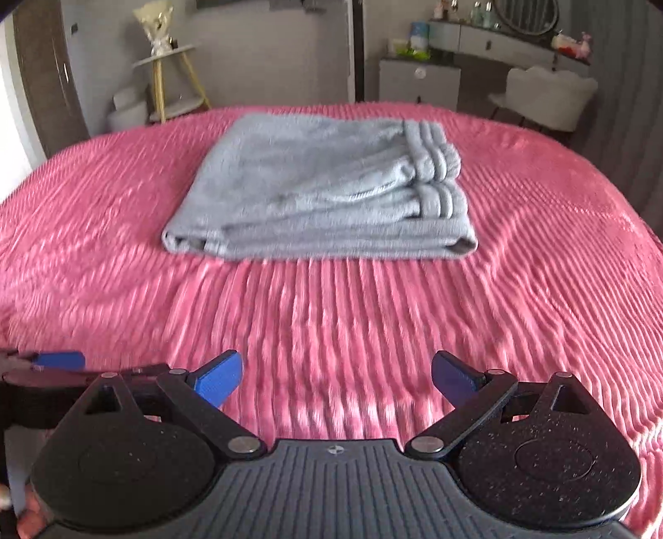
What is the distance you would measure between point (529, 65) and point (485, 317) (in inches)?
61.85

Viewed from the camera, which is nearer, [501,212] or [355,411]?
[355,411]

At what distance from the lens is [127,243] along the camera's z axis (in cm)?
36.8

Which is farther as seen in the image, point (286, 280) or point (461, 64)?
point (461, 64)

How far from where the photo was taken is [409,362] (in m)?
0.252

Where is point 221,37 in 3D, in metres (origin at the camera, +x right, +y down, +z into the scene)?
(-0.725, -1.534, 1.554)

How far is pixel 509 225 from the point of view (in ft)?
1.228

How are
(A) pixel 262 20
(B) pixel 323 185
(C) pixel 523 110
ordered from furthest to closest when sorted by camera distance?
(A) pixel 262 20
(C) pixel 523 110
(B) pixel 323 185

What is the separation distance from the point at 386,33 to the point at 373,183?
5.517 ft

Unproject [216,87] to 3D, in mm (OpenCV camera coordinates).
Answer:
(-800, -1273, 1823)

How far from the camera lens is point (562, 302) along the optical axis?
0.926 ft

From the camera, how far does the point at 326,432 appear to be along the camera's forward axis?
214 mm

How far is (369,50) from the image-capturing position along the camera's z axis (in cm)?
142.5

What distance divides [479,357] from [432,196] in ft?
0.584

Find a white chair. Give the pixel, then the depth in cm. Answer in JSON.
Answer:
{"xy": [544, 99], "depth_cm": 101.0}

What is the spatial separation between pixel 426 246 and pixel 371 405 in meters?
0.174

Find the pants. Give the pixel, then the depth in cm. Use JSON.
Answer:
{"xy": [328, 190], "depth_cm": 33.1}

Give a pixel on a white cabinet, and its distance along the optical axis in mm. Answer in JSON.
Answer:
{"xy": [419, 82], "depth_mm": 1307}

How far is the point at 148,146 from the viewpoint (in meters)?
0.582

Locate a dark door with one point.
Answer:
[44,82]

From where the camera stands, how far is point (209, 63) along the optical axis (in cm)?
169.0
